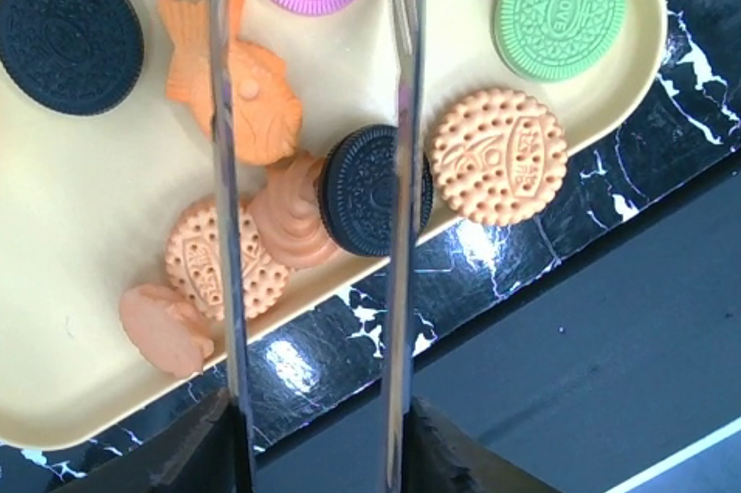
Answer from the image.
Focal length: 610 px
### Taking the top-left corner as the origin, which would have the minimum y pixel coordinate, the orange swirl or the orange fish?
The orange fish

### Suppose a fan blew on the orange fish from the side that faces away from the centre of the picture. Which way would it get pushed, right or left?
Right

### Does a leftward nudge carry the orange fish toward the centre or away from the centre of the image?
Away from the centre

